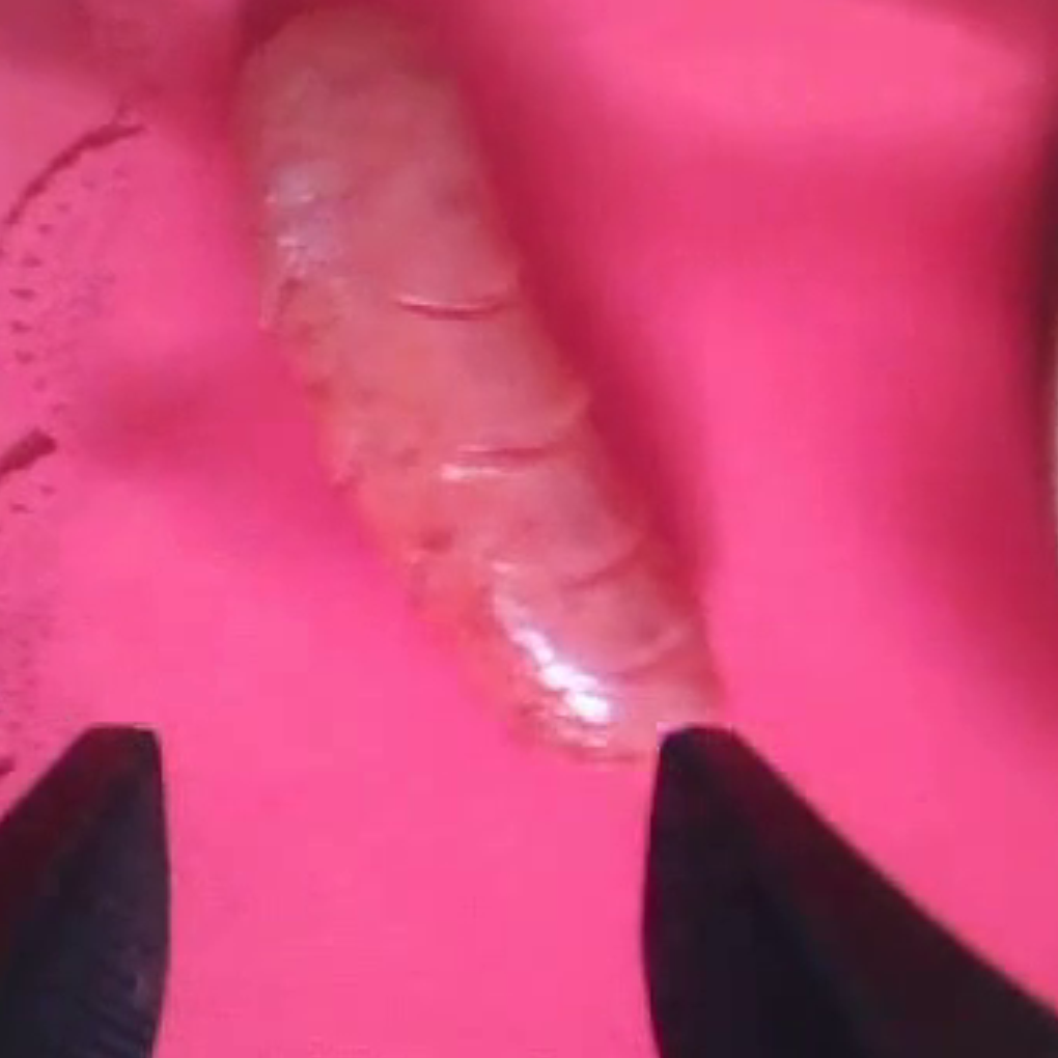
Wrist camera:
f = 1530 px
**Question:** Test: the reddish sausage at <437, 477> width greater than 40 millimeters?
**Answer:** No

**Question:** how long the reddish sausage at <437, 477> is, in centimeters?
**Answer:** Roughly 8.7 centimeters.

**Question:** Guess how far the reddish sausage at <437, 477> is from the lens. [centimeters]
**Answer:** About 16.1 centimeters.

